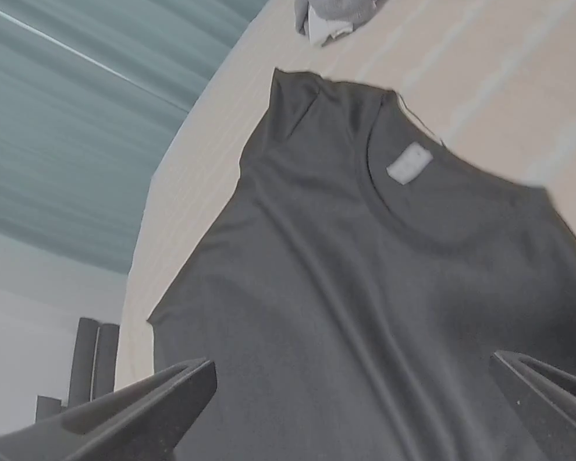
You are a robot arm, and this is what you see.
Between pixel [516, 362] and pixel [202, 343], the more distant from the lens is pixel [202, 343].
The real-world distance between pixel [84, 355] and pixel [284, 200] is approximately 234.2 centimetres.
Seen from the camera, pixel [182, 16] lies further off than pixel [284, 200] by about 91.3 centimetres.
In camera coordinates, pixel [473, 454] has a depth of 11.5 centimetres.
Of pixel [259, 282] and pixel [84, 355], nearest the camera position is pixel [259, 282].
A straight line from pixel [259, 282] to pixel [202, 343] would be 14.8 centimetres long.
